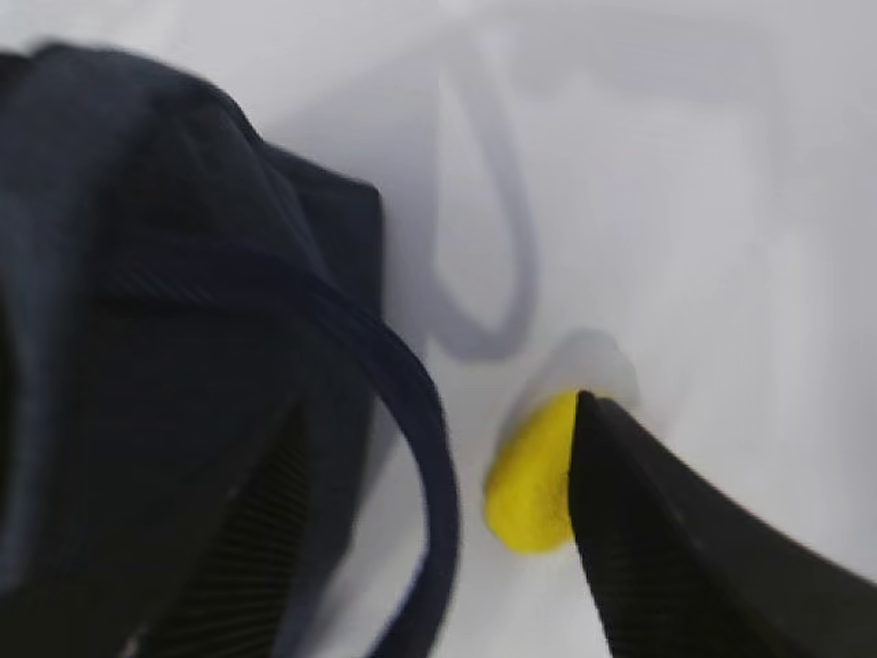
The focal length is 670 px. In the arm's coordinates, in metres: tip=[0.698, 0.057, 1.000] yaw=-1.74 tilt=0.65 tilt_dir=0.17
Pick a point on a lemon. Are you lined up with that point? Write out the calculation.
Lemon: at (528, 481)
Going straight down, the gripper lands at: (528, 431)
Error right in the image ≈ 0.000 m
Error up in the image ≈ -0.019 m
Image right, in the arm's axes = (cos(yaw), sin(yaw)) = (cos(-1.74), sin(-1.74)) = (-0.168, -0.986)
Image up, in the arm's axes = (-sin(yaw), cos(yaw)) = (0.986, -0.168)
Move = error right × image right + error up × image up = 0.000 × (-0.168, -0.986) + (-0.019) × (0.986, -0.168) = (-0.019, 0.003) m
New position = tip + move = (0.698, 0.057) + (-0.019, 0.003) = (0.679, 0.060) m
Length of the move = √((-0.019)² + 0.003²) = 0.019 m
Lined up (within 0.02 m)? 0.019 < 0.02, so yes
